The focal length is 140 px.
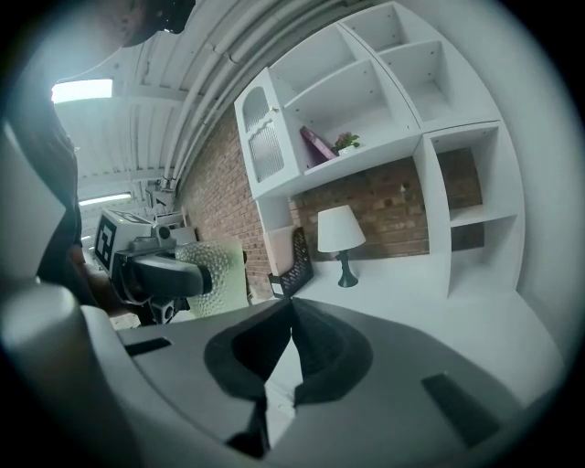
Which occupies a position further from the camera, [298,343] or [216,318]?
[298,343]

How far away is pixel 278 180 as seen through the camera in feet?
1.759

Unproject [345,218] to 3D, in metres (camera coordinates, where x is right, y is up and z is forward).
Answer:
(0.212, 0.055, 0.526)

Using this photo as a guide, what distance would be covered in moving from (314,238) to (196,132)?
1.879 meters

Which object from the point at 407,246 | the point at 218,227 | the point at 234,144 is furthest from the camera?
the point at 218,227

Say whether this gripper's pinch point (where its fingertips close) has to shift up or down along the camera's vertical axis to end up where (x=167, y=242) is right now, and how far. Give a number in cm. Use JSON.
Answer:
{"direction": "up", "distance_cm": 3.9}

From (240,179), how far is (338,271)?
43.60 inches

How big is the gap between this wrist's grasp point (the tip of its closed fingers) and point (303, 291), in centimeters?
59.4

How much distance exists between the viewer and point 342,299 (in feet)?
1.646

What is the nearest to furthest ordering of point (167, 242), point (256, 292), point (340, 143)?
point (167, 242), point (340, 143), point (256, 292)

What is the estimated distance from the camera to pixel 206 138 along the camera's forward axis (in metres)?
1.496

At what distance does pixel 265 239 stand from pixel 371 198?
548mm

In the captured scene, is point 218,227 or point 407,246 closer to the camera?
point 407,246

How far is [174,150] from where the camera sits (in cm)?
142.1

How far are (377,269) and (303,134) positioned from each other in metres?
0.697

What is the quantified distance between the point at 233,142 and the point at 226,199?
23.71 inches

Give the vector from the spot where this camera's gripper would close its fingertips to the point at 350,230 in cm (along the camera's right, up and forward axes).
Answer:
(23.2, 6.0, 40.6)

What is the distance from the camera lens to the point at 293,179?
50.5cm

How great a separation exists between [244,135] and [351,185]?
60.6 centimetres

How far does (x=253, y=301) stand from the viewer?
152.1 cm

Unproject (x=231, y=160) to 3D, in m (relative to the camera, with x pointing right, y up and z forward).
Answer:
(-0.603, 0.717, 1.215)

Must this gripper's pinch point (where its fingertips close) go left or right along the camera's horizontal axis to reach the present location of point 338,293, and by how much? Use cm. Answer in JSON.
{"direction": "right", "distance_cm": 20.4}

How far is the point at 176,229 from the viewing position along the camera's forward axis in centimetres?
199.1

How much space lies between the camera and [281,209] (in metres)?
0.771

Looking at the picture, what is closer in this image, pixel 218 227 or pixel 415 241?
pixel 415 241

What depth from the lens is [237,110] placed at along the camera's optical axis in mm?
599

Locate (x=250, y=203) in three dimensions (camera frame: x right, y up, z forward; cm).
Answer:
(-36.3, 25.6, 116.1)
